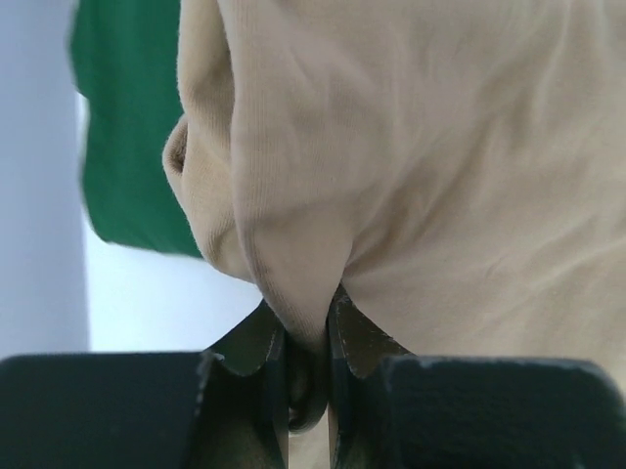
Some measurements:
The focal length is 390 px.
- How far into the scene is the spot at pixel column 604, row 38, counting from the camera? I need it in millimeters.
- 153 mm from the camera.
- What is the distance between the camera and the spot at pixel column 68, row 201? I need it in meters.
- The camera is 0.443 m from the spot at pixel column 68, row 201.
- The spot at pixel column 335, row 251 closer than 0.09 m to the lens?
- Nope.
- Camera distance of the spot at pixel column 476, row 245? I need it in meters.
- Roughly 0.170 m.
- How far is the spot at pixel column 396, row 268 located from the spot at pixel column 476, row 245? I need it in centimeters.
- About 4.1 cm apart.
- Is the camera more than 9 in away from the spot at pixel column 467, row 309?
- Nope.
